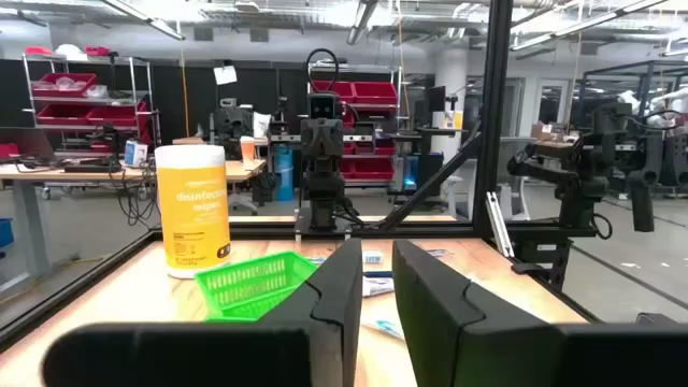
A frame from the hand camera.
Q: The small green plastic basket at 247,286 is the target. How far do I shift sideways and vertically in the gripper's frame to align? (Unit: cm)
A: Shift 14.7 cm left and 22.2 cm down.
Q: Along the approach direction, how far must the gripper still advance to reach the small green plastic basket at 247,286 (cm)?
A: About 30.8 cm, forward only.
